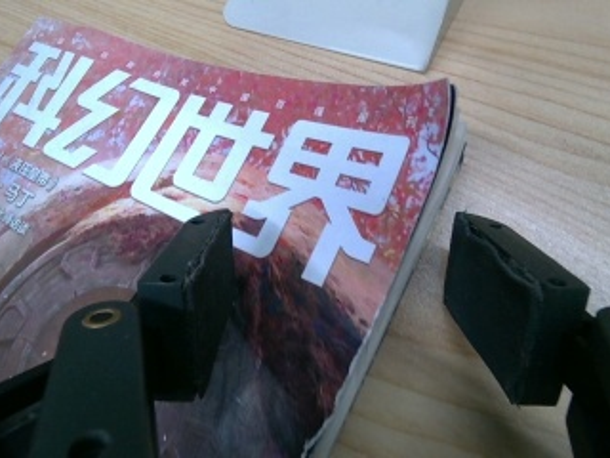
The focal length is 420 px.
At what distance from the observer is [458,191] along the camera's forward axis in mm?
114

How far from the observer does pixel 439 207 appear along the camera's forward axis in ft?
0.364

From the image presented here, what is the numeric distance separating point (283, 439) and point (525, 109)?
0.353 feet

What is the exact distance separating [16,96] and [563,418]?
21.4 centimetres

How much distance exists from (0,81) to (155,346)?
0.168 metres

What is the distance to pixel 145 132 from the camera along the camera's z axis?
14.3 cm

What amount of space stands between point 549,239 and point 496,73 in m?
0.053

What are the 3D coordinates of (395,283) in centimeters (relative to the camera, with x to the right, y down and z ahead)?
(2.2, 1.3, 10.0)

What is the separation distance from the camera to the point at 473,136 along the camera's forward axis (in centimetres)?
11.8

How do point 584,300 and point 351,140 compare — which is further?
point 351,140

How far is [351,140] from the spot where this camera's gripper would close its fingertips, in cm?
3.1

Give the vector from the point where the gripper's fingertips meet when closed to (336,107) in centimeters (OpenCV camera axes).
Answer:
(0.0, -4.2, 0.8)

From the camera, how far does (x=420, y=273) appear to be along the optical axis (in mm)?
109

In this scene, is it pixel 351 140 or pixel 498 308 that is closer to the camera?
pixel 498 308

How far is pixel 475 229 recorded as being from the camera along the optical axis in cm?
8.0

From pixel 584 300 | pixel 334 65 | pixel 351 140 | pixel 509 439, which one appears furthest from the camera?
pixel 334 65

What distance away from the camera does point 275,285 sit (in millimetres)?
95

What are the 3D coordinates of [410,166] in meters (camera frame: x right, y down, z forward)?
(0.027, -0.016, 0.104)

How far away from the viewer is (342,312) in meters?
0.090

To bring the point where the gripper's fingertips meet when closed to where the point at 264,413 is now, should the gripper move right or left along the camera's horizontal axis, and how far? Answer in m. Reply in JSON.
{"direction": "left", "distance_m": 0.018}

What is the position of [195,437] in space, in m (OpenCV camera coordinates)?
(-0.024, 0.046, 0.090)

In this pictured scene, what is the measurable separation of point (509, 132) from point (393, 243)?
0.050 meters

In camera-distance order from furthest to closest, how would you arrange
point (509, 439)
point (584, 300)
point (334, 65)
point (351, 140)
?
point (334, 65)
point (351, 140)
point (509, 439)
point (584, 300)

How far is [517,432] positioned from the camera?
93 mm

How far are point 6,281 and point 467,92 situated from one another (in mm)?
160

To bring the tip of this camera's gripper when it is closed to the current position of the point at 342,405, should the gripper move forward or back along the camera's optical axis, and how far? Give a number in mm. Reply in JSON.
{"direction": "back", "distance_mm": 26}
